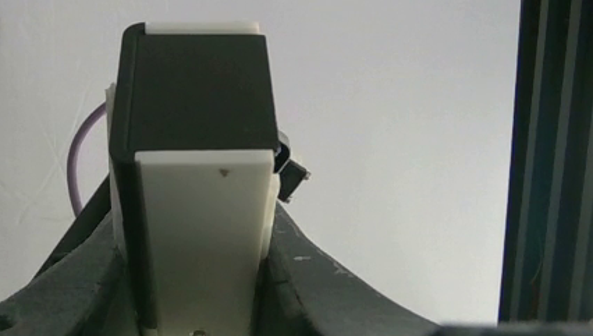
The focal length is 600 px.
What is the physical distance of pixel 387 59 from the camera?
2.901 ft

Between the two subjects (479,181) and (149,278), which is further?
(479,181)

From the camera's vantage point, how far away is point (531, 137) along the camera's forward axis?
2.653 m

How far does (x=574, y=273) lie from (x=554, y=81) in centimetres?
78.0

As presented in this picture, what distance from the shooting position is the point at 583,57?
249.5 cm

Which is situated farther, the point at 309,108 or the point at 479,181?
the point at 479,181

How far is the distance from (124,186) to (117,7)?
732mm

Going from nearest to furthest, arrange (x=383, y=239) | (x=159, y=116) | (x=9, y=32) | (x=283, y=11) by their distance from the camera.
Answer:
(x=159, y=116), (x=9, y=32), (x=283, y=11), (x=383, y=239)

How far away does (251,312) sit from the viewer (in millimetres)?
116

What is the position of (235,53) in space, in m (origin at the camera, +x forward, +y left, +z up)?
(0.092, 0.010, 0.018)

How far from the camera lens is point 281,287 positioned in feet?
0.294

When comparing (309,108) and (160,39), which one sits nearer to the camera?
(160,39)

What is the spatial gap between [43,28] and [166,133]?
73.2cm

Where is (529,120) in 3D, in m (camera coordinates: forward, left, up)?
(2.638, -0.945, 0.202)

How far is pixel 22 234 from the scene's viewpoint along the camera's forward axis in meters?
0.771

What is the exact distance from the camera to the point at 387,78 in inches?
35.04

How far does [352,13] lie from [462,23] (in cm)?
16.9

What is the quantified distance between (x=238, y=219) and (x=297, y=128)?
30.59 inches

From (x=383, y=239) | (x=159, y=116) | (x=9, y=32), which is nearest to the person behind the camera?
(x=159, y=116)

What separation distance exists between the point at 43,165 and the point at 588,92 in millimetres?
2337

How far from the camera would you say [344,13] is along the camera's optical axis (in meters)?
0.852

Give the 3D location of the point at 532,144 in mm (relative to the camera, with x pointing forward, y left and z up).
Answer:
(2663, -962, 105)

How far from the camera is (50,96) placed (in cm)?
74.6
